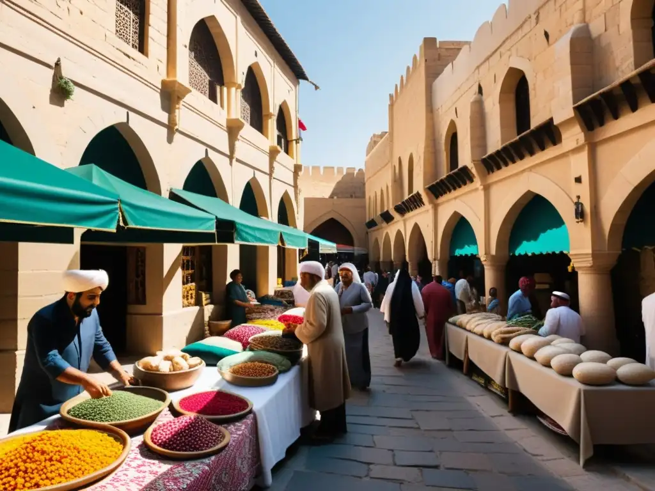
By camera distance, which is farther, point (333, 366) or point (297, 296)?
point (297, 296)

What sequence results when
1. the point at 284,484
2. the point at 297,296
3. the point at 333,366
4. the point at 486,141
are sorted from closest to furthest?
1. the point at 284,484
2. the point at 333,366
3. the point at 297,296
4. the point at 486,141

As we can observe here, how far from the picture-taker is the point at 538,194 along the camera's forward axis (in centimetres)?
848

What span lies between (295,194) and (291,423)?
12.0 m

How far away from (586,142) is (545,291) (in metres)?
4.92

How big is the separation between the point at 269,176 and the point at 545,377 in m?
9.37

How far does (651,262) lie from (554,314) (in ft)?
9.90

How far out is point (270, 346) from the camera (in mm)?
4195

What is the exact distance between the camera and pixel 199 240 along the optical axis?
5559 millimetres

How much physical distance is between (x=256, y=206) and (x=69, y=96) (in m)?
7.50

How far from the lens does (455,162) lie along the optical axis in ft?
41.9

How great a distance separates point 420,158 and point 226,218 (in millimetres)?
10180

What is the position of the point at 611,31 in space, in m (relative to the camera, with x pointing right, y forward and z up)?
(4.00, 6.19, 3.03)

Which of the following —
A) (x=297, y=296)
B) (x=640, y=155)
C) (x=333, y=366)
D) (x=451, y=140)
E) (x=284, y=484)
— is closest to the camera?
(x=284, y=484)

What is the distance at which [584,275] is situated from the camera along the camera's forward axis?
6.71 meters

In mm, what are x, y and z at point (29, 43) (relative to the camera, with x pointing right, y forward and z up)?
(-3012, 4441, 2042)

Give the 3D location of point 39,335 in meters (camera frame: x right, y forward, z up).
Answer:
(-1.66, 2.53, -0.52)

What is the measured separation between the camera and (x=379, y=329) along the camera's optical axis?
38.0ft

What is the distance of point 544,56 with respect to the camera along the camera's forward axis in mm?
7801

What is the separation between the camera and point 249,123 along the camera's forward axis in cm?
1144

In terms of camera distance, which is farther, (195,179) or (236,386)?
(195,179)

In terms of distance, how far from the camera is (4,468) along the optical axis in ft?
5.91

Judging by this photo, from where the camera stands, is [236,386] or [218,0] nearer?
[236,386]
